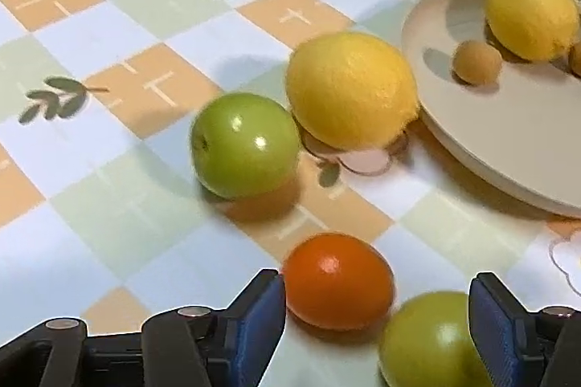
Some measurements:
Q: With only leftward moves allowed in the camera's view, which of the duller yellow-green apple at pixel (429, 353) or the small smooth orange mandarin at pixel (338, 281) should be moved to close the gap between them?
(1) the duller yellow-green apple
(2) the small smooth orange mandarin
A: (1)
Q: If someone pokes the left side of the small smooth orange mandarin at pixel (338, 281) from the camera's perspective, does it slide farther or closer with respect to the glossy green apple at pixel (246, 144)?
(1) farther
(2) closer
A: (1)
Q: Suppose a robot drags the duller yellow-green apple at pixel (429, 353) a little to the right. Relative to the image, is that toward the centre or away from the centre?
(1) away from the centre
(2) toward the centre
A: (1)
